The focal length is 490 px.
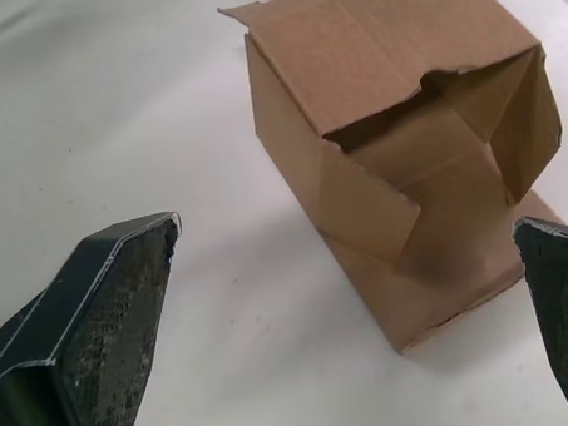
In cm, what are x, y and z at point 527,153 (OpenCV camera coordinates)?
(9.8, -2.4, 19.1)

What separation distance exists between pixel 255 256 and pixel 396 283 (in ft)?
0.192

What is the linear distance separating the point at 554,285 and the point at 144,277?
7.1cm

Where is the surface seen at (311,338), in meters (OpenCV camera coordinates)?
(0.011, 0.047, 0.186)

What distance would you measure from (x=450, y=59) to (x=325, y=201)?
69mm

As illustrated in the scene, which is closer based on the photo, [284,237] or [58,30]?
[284,237]

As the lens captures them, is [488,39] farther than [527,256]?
Yes

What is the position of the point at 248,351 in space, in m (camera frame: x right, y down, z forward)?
(-0.013, 0.052, 0.187)

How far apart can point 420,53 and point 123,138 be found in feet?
0.480

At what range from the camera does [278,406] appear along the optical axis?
176 millimetres

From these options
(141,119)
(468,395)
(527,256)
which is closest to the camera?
(527,256)

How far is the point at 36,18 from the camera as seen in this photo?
292mm

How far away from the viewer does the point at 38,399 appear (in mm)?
60

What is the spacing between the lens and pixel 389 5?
0.190 m

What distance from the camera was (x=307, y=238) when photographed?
0.208 m

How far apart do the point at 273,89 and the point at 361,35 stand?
0.039 m

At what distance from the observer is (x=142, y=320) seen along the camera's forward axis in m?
0.083

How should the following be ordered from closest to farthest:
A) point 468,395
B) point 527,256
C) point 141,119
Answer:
1. point 527,256
2. point 468,395
3. point 141,119

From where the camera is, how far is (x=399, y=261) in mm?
198

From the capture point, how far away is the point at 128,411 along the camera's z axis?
0.254 ft

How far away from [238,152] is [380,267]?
0.279 feet

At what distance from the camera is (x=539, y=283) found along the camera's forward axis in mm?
89

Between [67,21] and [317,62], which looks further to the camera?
[67,21]
